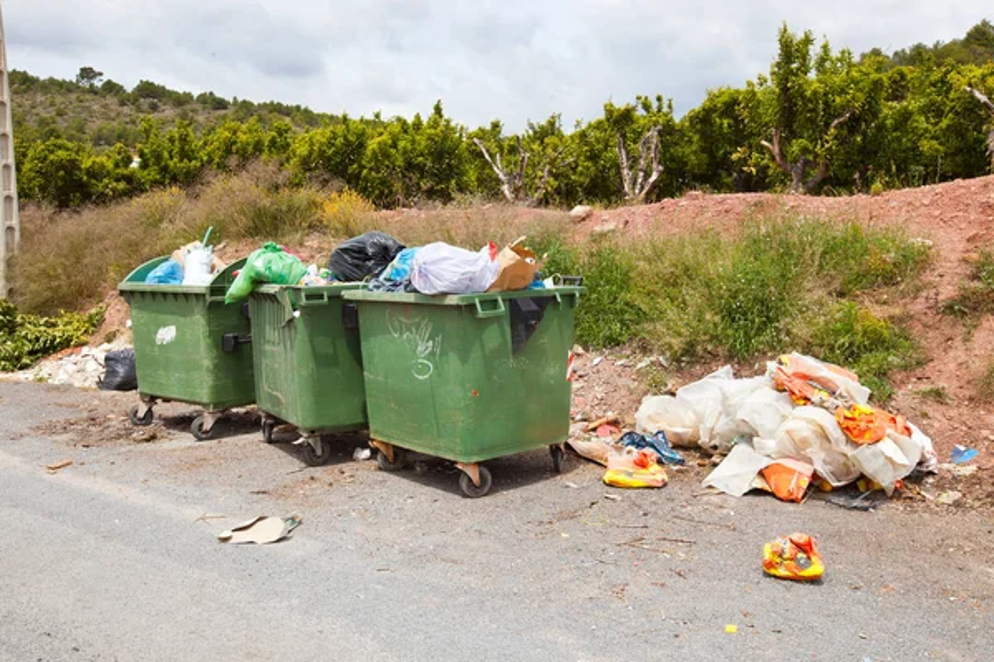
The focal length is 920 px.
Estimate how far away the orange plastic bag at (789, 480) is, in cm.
546.9
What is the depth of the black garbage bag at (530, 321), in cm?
569.5
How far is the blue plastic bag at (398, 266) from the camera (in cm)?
609.0
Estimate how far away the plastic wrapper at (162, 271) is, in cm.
800.8
